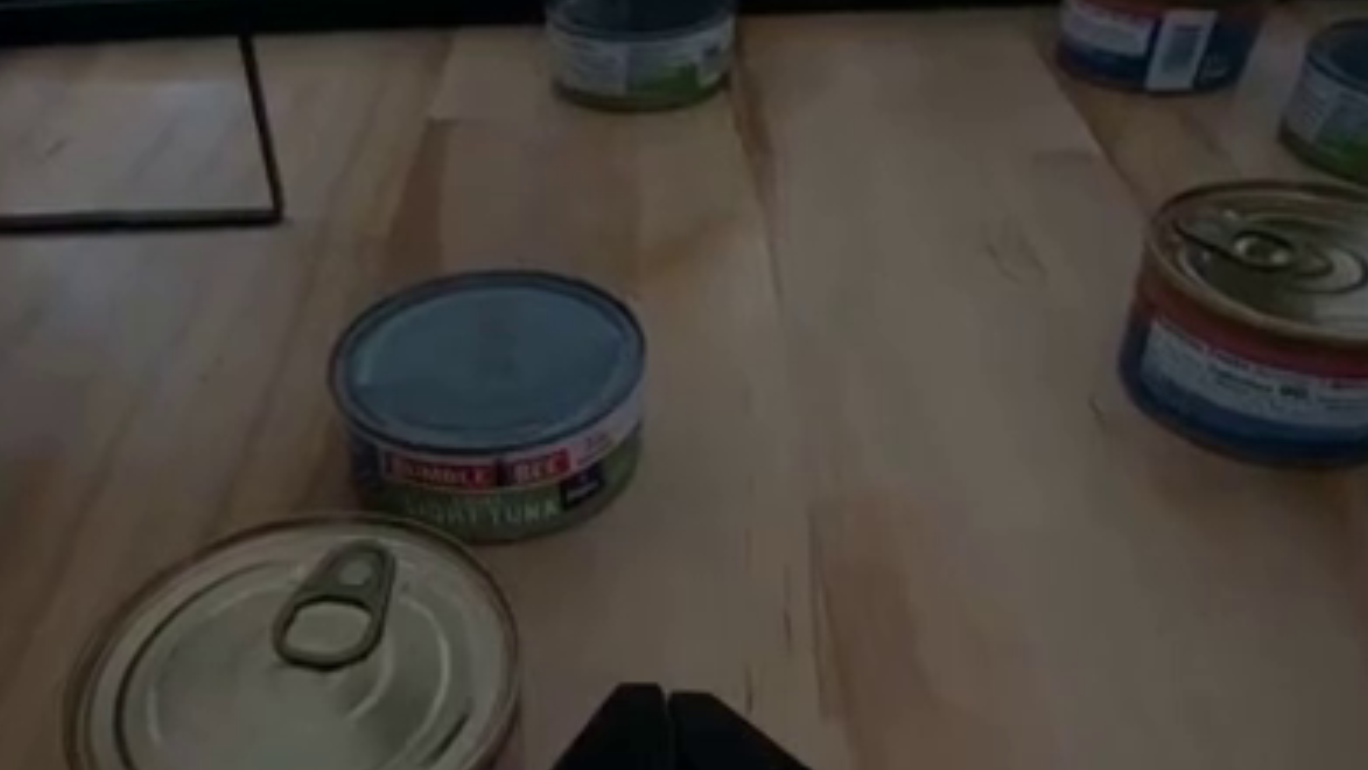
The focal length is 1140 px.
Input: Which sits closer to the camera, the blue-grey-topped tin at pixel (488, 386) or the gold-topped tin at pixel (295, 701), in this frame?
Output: the gold-topped tin
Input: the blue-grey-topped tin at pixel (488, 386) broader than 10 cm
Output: no
